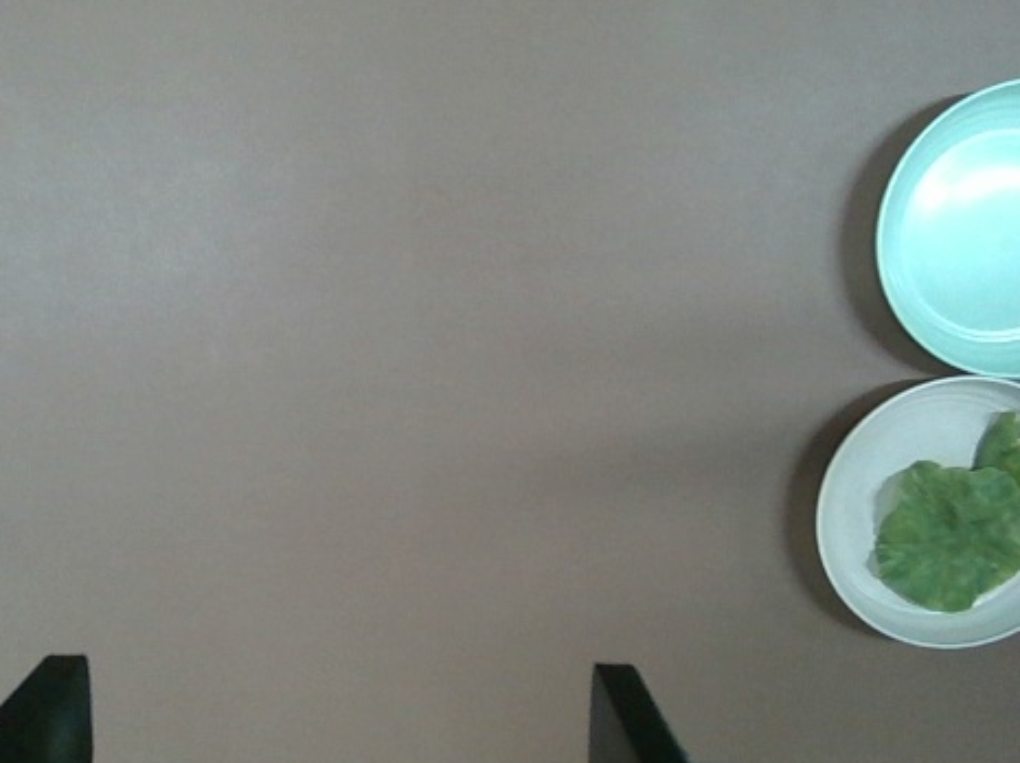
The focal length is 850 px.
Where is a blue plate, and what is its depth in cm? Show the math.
Position in the image: (986, 209)
Edge pixels: (982, 90), (982, 373)
Span in the image = 373 - 90 = 283 px
Actual span ≈ 18.8 cm
Distance from the camera = focal length * actual span / span in the image = 850 * 18.8 / 283 = 56.5 cm
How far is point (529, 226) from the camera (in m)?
0.59
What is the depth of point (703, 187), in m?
0.59
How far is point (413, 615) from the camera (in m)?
0.64
